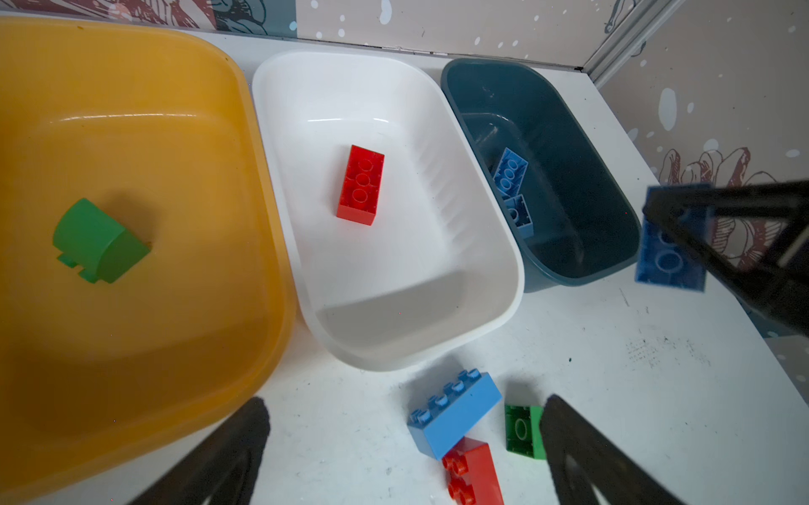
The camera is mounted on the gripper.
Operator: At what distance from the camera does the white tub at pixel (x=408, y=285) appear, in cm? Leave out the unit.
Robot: 25.0
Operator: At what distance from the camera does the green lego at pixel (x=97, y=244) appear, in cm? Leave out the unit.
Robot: 16.6
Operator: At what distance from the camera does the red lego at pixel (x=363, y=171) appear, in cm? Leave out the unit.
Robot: 25.5
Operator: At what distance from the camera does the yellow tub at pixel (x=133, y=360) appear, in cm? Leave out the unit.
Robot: 17.3
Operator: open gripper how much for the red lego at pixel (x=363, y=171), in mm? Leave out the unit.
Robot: 31
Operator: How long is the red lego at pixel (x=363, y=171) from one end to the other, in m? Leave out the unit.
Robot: 0.065
